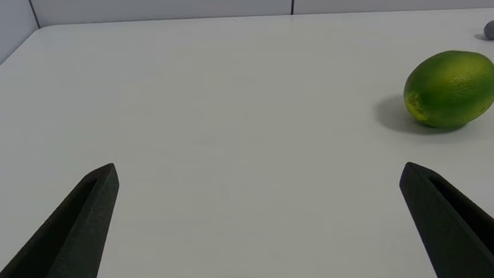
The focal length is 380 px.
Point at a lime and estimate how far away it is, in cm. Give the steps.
Pixel: (451, 90)
Endpoints: (435, 55), (468, 121)
Span in pixels = √((468 − 435)² + (121 − 55)²) = 74 px
Actual span ≈ 6.4 cm
Depth = focal length × actual span ÷ span in pixels = 380 × 6.4 ÷ 74 = 32.9 cm
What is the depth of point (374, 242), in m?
0.249
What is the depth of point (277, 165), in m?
0.312
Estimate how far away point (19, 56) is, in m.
0.507
